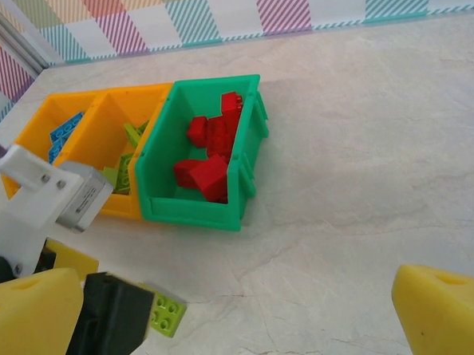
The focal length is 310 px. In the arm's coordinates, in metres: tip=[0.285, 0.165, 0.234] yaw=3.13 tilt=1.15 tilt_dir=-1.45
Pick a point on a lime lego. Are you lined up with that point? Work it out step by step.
Lime lego: pixel (167, 316)
Going straight down, the gripper lands: below the picture
Offset right in the picture ≈ -0.134 m
Offset up in the picture ≈ 0.044 m
Picture right, in the arm's axes = (cos(yaw), sin(yaw)) = (cos(3.13), sin(3.13)) = (-1.000, 0.012)
Picture up, in the arm's axes = (-sin(yaw), cos(yaw)) = (-0.012, -1.000)
Move = offset right × picture right + offset up × picture up = -0.134 × (-1.000, 0.012) + 0.044 × (-0.012, -1.000) = (0.133, -0.046) m
Goal = tip + move = (0.285, 0.165) + (0.133, -0.046) = (0.418, 0.119) m
Length of the move = √(0.133² + (-0.046)²) = 0.141 m
Lined up (within 0.02 m)? 0.141 ≥ 0.02, so no
